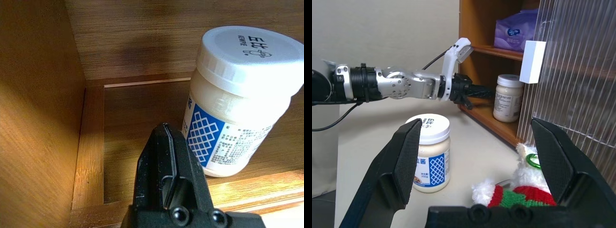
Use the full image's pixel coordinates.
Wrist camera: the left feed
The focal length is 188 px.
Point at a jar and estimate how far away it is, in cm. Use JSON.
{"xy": [237, 102], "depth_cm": 10.4}
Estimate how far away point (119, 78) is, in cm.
27.9
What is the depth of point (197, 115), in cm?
13.0
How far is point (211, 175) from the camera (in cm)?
14.9
